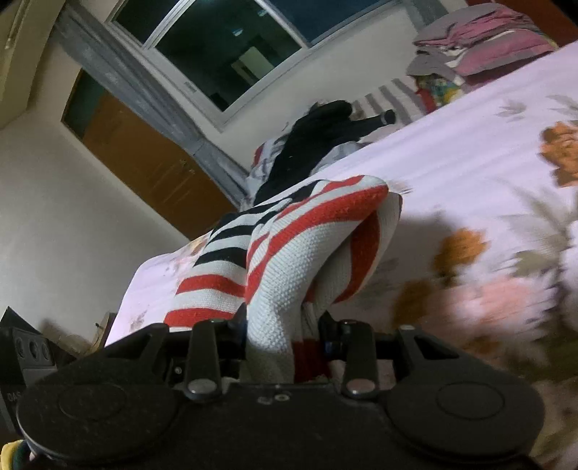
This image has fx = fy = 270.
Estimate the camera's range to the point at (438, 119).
roughly 0.345 m
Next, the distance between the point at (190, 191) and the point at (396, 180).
roughly 2.212 m
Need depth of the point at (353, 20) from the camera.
roughly 1.202 m
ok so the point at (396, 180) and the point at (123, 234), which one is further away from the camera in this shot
the point at (123, 234)
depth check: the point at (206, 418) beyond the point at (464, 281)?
no
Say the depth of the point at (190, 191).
roughly 2.275 m
